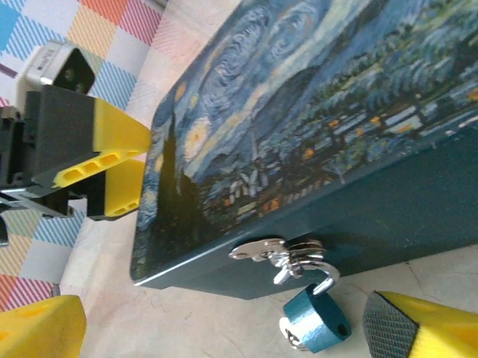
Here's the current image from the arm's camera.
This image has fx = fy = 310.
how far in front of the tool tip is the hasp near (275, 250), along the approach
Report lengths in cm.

2.0 cm

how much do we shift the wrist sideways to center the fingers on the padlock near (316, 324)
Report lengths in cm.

right by 3.9 cm

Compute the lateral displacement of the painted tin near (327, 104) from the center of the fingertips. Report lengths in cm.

right by 2.9 cm

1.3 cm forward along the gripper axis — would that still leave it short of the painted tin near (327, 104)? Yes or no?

yes

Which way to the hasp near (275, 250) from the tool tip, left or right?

right

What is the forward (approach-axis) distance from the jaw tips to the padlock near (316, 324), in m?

0.025 m

